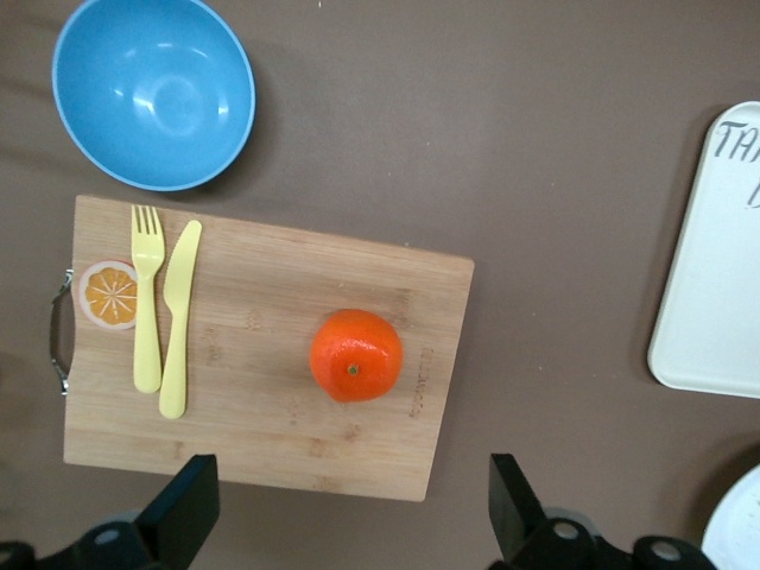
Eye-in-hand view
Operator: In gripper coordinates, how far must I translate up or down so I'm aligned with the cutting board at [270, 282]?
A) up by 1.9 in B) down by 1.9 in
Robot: A
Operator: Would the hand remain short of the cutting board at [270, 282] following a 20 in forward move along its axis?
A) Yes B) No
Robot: B
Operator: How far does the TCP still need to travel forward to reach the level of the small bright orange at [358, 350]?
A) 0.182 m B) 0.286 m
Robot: A
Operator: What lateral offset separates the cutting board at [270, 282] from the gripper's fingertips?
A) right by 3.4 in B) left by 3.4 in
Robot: B
